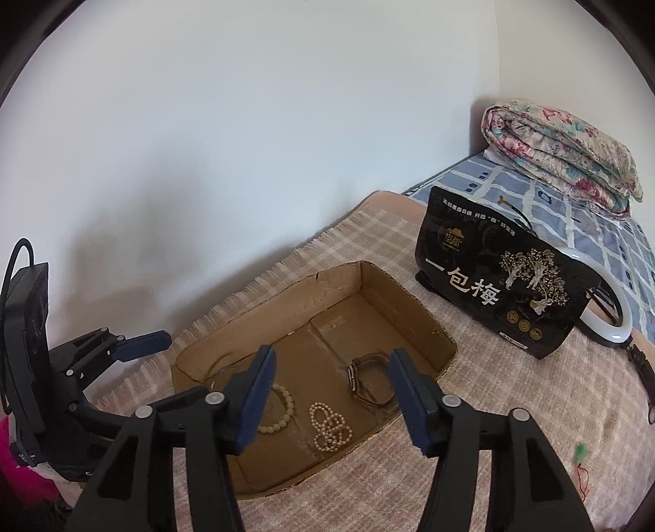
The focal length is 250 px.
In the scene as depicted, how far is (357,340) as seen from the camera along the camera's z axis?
294mm

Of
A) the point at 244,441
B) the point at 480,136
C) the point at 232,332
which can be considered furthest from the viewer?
the point at 480,136

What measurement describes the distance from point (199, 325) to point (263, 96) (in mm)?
339

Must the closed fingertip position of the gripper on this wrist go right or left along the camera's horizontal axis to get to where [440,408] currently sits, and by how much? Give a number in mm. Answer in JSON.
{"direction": "right", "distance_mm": 37}

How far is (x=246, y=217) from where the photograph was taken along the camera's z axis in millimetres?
351

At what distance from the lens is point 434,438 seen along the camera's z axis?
0.063 metres

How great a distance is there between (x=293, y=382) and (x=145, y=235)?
25.8cm

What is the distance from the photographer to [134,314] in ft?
0.922

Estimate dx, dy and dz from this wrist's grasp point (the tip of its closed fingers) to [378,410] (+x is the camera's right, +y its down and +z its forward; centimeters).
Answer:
(5.0, 9.5, 10.6)

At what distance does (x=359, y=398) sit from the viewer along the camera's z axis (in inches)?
9.63

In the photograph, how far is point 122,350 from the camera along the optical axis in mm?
152

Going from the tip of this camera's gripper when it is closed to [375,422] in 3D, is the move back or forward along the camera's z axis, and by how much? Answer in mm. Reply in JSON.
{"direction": "forward", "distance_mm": 99}

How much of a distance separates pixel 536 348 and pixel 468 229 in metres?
0.179

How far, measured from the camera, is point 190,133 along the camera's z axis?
0.229 m

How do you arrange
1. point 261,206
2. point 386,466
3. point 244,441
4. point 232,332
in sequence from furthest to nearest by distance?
point 261,206 → point 232,332 → point 386,466 → point 244,441

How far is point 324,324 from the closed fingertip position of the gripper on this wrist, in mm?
184

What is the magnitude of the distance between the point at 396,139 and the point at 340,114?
194mm

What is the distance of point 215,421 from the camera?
2.61 inches

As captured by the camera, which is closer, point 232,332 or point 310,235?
point 232,332

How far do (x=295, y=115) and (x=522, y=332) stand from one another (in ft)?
1.411

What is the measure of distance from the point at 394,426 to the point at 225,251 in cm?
32.4

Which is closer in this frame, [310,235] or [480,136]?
[310,235]

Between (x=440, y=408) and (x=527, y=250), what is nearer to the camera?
(x=440, y=408)

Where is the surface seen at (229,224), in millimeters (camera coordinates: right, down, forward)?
(-144, -86, 336)

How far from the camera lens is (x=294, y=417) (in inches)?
9.36

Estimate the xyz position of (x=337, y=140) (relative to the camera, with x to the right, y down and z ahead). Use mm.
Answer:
(15, -252, 392)

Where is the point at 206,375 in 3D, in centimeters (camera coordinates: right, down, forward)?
(-15.1, 11.4, 27.1)
